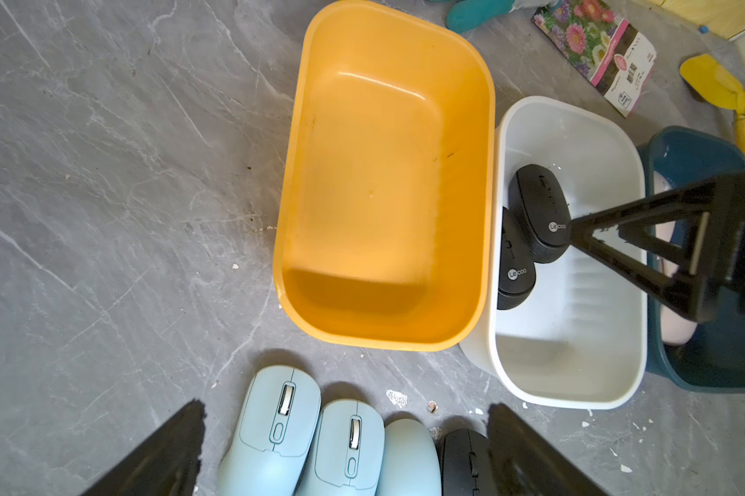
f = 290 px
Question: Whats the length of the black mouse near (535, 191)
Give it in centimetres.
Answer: 8.8

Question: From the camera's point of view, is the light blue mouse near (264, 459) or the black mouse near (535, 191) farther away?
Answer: black mouse

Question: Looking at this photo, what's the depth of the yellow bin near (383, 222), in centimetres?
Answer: 27.9

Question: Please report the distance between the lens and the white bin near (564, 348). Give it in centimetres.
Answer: 30.3

